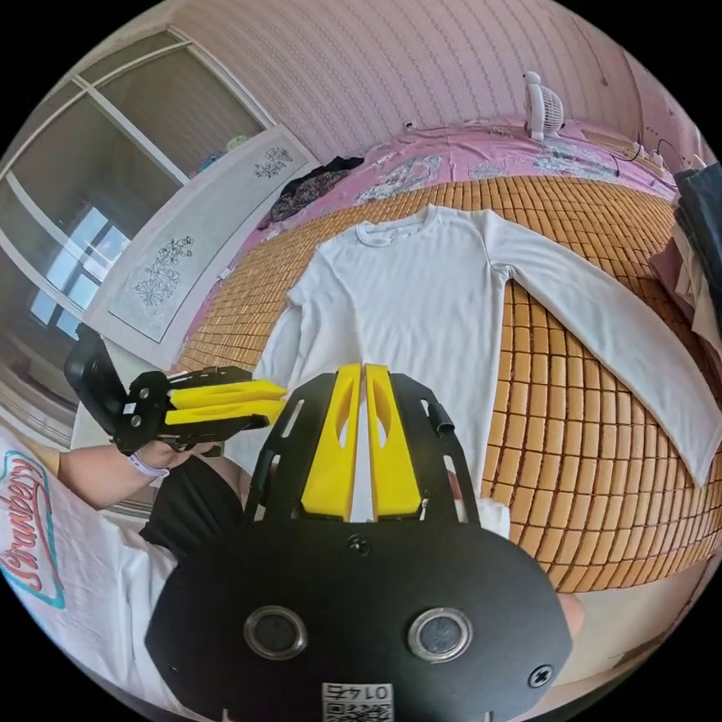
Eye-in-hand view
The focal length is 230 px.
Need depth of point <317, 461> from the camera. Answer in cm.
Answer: ~6.9cm
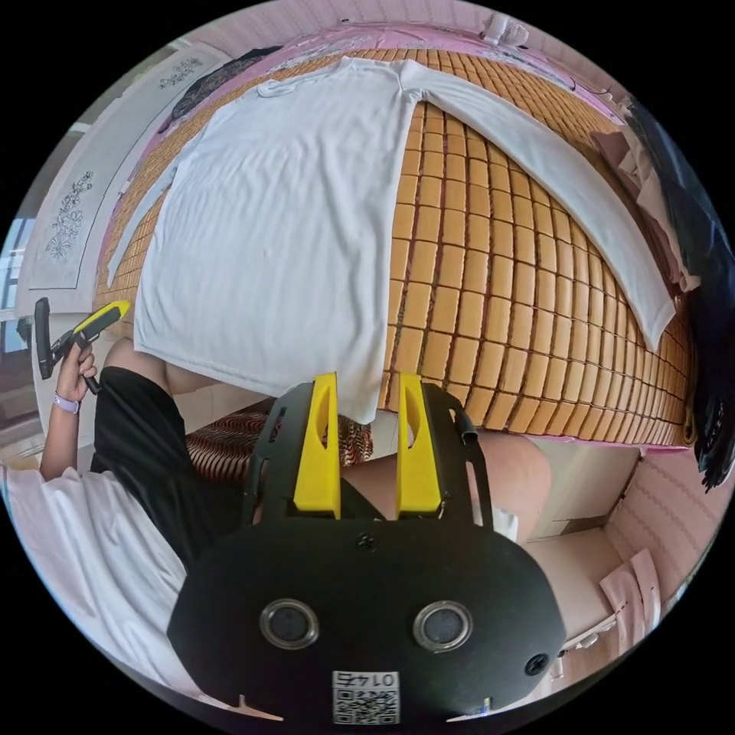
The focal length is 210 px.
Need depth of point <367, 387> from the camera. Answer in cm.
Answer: ~18.4cm
